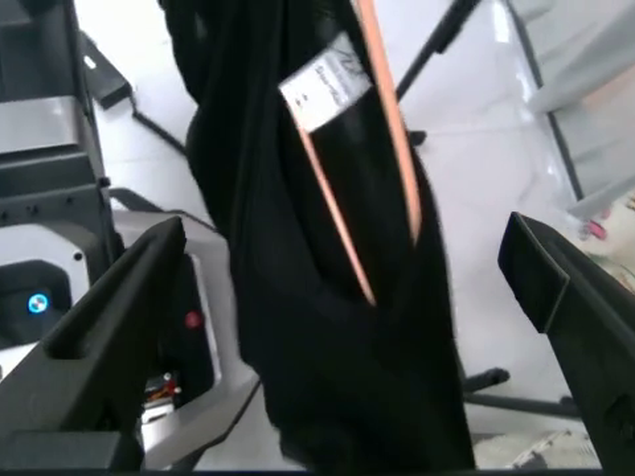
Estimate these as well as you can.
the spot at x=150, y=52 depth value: 48.0 in
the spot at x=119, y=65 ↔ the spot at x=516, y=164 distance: 49.0 in
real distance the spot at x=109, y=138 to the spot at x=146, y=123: 4.1 in
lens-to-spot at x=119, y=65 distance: 46.7 in
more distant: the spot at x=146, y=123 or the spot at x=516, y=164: The spot at x=516, y=164
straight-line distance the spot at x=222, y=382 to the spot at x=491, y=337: 31.1 in
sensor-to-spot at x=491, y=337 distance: 48.0 in
